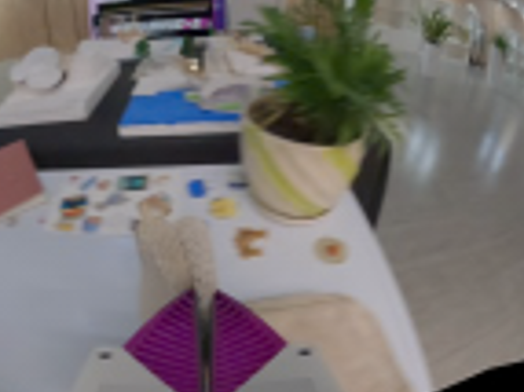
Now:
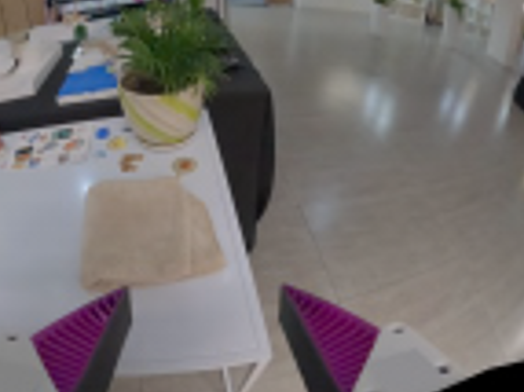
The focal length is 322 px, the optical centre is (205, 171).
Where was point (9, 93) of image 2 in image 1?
[52, 114]
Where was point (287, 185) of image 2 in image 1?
hidden
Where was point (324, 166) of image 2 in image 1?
[395, 221]
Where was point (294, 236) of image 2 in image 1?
hidden
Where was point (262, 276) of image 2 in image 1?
hidden
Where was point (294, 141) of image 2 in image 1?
hidden
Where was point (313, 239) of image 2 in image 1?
hidden
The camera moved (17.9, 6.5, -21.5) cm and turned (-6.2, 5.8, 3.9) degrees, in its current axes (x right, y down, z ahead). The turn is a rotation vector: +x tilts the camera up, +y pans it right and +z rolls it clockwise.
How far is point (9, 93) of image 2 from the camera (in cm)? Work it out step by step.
Match in image 1: (52, 114)
Lens distortion: too large to triangulate
Estimated depth ≈ 98.7 cm
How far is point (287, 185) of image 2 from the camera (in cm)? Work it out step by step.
Match in image 1: hidden, so can't triangulate
Estimated depth ≈ 176.6 cm
